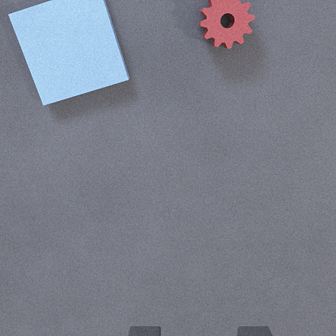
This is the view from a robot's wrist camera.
(1) Need to know the nearer one: the gear @ (235, 24) or point (277, 238).
Solution: The gear @ (235, 24).
(2) Does the camera see point (126, 234) from a shorter distance than the tile @ (69, 47)?
Solution: No.
(3) Distance from point (286, 192) to the tile @ (69, 47)? A rough figure will do.
Solution: ~19 cm.
(4) is point (286, 192) further away than 60 cm from cam
Solution: No.
